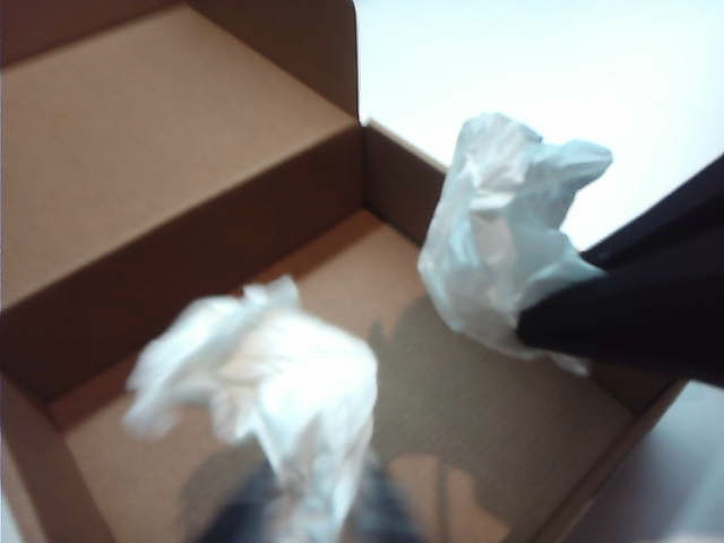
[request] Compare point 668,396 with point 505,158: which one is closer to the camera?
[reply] point 505,158
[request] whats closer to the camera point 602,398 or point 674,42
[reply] point 602,398
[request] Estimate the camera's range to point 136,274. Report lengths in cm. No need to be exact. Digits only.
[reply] 23
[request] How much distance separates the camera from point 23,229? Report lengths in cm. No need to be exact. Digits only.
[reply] 22
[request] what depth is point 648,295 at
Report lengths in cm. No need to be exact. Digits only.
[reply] 10
